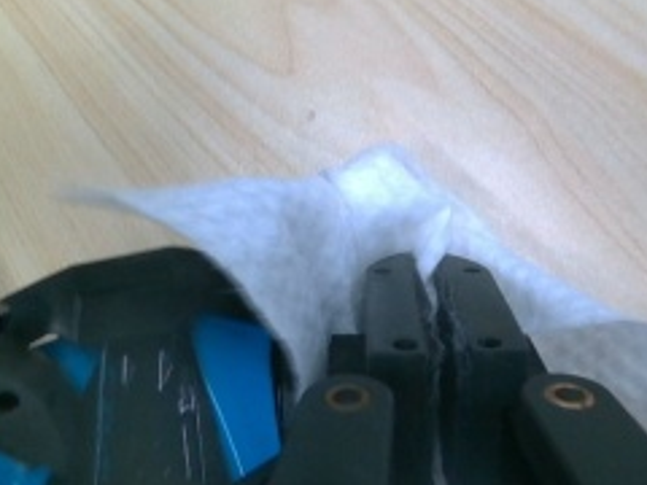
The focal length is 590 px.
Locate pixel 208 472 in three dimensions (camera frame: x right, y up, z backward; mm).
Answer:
(-15, -30, -77)

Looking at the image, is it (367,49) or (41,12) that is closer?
(367,49)

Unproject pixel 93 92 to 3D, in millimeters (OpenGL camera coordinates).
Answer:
(-62, 40, -166)

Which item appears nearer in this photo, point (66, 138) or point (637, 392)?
point (637, 392)

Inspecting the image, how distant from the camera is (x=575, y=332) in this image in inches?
3.50

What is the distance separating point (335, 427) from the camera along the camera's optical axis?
6.1cm

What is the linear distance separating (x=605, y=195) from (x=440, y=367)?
61 mm

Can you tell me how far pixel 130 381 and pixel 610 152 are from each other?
0.10 meters

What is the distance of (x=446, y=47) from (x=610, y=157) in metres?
0.05

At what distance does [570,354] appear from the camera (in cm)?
8.8

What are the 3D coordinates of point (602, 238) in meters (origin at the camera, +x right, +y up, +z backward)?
(0.056, 0.001, -0.112)

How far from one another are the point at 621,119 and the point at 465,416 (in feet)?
0.27

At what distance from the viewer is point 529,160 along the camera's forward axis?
4.85 inches

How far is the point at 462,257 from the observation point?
0.10 metres

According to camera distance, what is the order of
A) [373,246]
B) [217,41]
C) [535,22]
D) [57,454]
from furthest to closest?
[217,41] → [535,22] → [373,246] → [57,454]

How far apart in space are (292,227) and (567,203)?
0.06 metres

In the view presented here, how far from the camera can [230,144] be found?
146mm

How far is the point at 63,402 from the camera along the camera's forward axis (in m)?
0.08

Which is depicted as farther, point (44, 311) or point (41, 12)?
point (41, 12)

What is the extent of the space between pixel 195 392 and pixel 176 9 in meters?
0.13

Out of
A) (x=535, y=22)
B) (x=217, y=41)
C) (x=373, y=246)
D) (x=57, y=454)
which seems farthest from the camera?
(x=217, y=41)

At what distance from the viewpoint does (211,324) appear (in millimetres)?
84

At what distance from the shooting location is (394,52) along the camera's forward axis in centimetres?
14.4
